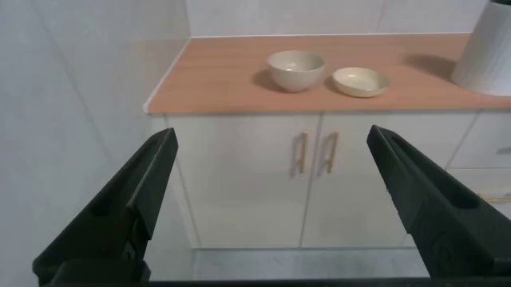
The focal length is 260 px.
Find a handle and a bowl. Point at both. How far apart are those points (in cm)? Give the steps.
Handle: at (336, 132), depth ~ 66.0 cm
Bowl: at (290, 76), depth ~ 59.5 cm
Difference in the image plane ~ 17.7 cm
Depth difference = 66.0 - 59.5 = 6.5 cm
Distance = sqrt(difference in the image plane**2 + depth difference**2) = sqrt(17.7**2 + 6.5**2) = 18.9 cm
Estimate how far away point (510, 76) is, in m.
0.586
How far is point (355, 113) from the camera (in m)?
0.626
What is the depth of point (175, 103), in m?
0.592
